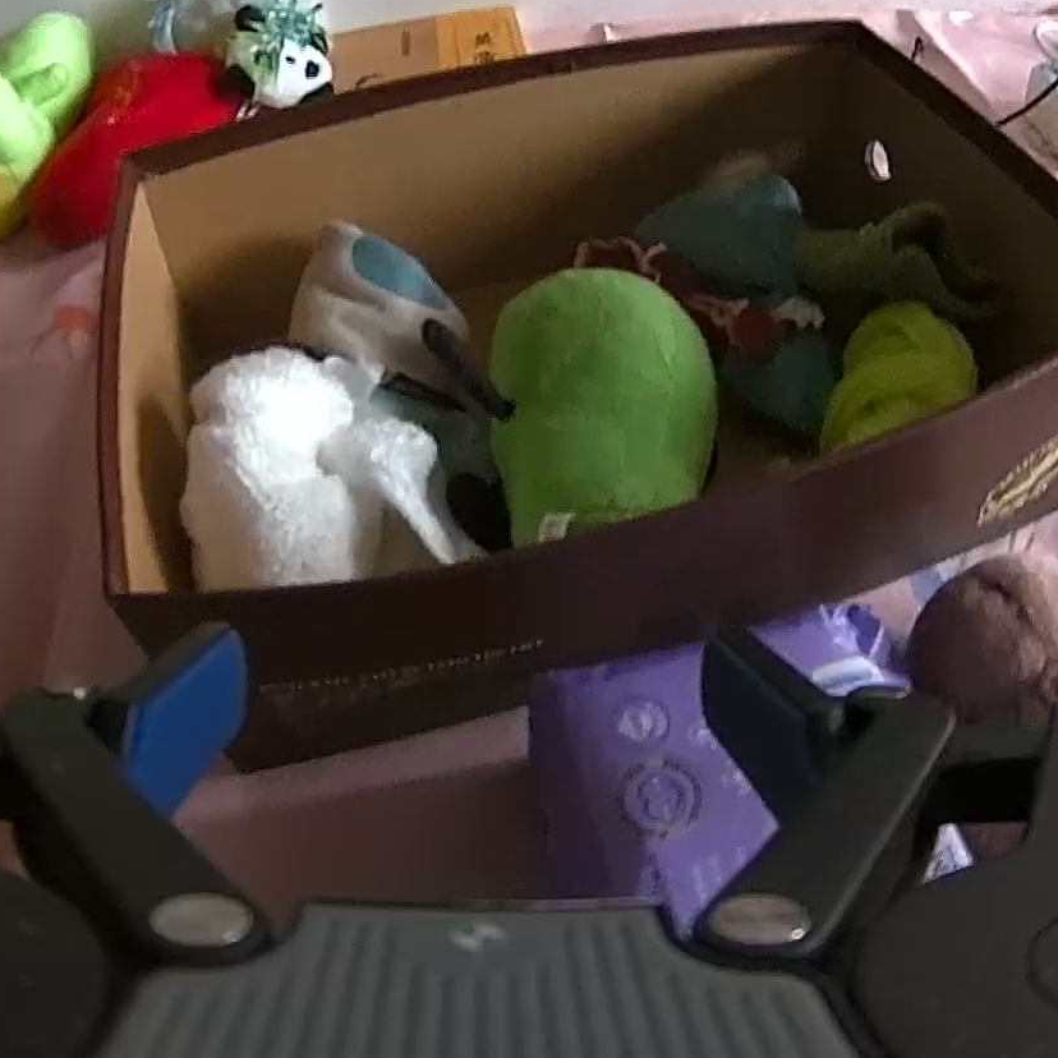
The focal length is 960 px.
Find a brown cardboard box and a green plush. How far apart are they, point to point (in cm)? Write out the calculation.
Brown cardboard box: at (487, 170), depth ~ 38.3 cm
Green plush: at (607, 377), depth ~ 29.4 cm
Difference in the image plane ~ 9.6 cm
Depth difference = 38.3 - 29.4 = 8.9 cm
Distance = sqrt(difference in the image plane**2 + depth difference**2) = sqrt(9.6**2 + 8.9**2) = 13.1 cm
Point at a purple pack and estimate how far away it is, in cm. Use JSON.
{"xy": [649, 810], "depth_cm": 20.6}
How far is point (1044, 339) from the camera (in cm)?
30.5
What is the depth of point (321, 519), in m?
0.26
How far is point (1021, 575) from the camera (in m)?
0.24
